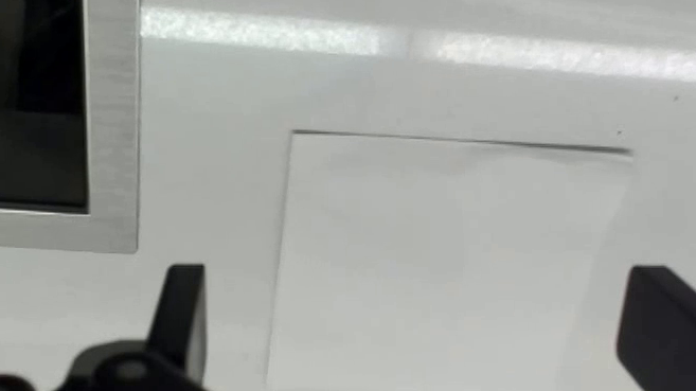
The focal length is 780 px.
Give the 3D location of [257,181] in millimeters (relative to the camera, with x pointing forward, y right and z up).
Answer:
(274, -32, 5)

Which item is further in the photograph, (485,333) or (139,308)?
(485,333)

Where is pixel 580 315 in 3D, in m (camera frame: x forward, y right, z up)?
(0.323, 0.092, -0.048)

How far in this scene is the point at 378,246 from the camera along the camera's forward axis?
11.57 inches

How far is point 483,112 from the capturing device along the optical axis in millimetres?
268

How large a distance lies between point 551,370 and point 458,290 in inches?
2.47

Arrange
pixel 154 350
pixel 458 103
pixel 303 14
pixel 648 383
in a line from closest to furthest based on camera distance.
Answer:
pixel 154 350, pixel 648 383, pixel 303 14, pixel 458 103

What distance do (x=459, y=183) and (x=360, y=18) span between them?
73 mm

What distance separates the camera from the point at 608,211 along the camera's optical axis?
296 millimetres

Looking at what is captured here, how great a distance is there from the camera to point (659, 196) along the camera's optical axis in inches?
11.61

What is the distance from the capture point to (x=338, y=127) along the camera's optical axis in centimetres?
26.5

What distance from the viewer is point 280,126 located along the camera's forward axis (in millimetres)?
263

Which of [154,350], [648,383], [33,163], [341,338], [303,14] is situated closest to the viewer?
[154,350]

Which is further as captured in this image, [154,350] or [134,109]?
[134,109]

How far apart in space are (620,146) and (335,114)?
10.0 cm

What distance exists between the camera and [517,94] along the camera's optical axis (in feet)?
0.874

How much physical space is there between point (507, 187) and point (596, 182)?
0.032m

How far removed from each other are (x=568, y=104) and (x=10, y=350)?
0.765ft

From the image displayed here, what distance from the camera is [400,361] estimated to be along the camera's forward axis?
1.075ft

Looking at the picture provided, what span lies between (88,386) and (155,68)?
0.511 ft

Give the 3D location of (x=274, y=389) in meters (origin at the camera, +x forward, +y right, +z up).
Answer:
(0.330, -0.032, -0.083)

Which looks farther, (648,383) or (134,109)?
(134,109)

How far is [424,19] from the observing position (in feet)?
0.816
